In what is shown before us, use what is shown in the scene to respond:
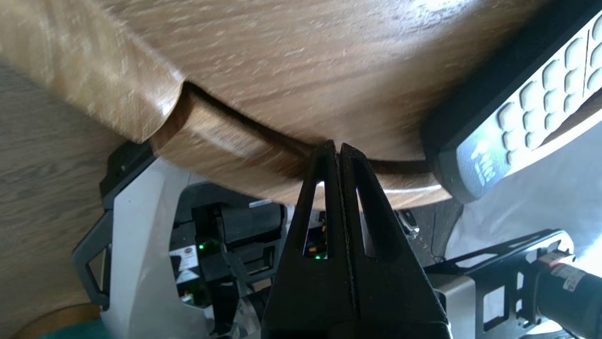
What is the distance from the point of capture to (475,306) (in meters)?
0.472

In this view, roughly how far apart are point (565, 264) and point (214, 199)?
0.541m

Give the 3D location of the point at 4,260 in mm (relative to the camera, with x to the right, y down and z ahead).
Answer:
(-639, 197, 764)

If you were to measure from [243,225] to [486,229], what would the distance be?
516 mm

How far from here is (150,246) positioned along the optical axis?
0.563 metres

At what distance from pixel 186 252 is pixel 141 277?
0.094m

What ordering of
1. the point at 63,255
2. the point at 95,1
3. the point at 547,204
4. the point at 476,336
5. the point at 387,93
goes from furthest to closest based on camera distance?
1. the point at 63,255
2. the point at 547,204
3. the point at 476,336
4. the point at 387,93
5. the point at 95,1

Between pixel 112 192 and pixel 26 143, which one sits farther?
pixel 26 143

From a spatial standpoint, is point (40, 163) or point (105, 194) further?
point (40, 163)

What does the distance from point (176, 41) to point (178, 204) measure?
1.559 ft

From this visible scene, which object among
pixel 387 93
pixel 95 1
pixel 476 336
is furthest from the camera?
pixel 476 336

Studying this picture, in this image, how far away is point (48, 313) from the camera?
90.1 cm

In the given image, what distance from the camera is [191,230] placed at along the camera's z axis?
2.113 feet

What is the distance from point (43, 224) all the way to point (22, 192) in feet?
0.297

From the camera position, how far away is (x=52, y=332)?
84.1 centimetres

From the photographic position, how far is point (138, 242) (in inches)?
21.71

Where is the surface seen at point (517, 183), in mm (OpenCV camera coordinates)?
(411, 27, 652)

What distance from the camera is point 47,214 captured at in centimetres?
73.8

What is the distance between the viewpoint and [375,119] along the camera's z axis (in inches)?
5.40

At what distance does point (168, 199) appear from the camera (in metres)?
0.523

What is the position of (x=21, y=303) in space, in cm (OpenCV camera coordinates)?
(-66.7, 31.9, 84.8)

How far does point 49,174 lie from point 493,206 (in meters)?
0.887

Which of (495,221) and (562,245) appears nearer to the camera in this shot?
(562,245)
